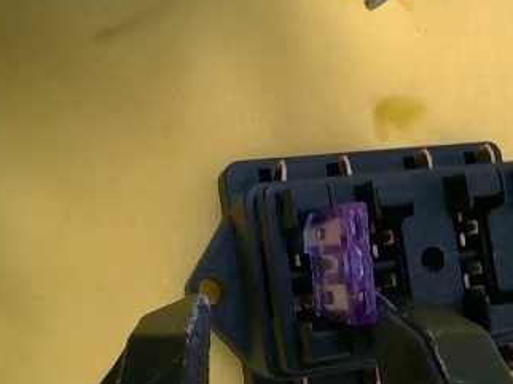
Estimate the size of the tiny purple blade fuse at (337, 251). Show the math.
True size ≈ 2.2 cm
Edges: (333, 206), (346, 324)
Apparent size = √((346 − 333)² + (324 − 206)²) = 119 px
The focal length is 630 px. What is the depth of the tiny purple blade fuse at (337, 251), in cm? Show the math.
Distance from the camera = focal length × true size ÷ apparent size = 630 × 2.2 ÷ 119 = 11.6 cm
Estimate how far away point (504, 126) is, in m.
0.157
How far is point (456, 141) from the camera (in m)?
0.154
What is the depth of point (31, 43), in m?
0.133
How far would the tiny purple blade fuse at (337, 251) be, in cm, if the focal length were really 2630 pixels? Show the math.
Distance from the camera = focal length × true size ÷ apparent size = 2630 × 2.2 ÷ 119 = 48.6 cm
